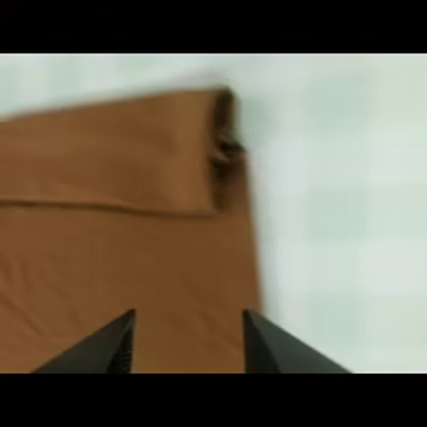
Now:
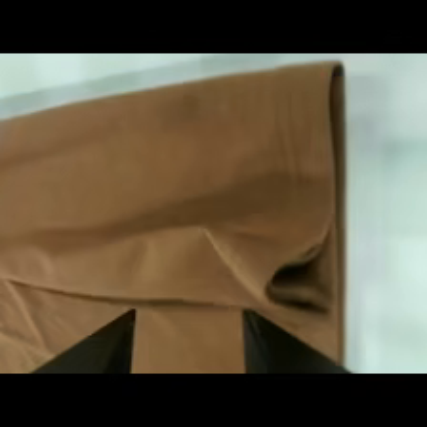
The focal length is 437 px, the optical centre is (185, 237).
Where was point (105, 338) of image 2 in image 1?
on the gripper
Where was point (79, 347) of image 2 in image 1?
on the gripper
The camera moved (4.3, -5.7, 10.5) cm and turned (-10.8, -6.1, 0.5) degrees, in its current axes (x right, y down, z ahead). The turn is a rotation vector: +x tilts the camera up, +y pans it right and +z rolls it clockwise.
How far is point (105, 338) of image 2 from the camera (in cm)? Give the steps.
In image 1: it moves with the camera, so can't triangulate
Estimated depth ≈ 15.8 cm
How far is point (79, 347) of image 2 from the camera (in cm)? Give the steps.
In image 1: it moves with the camera, so can't triangulate
Estimated depth ≈ 14.9 cm
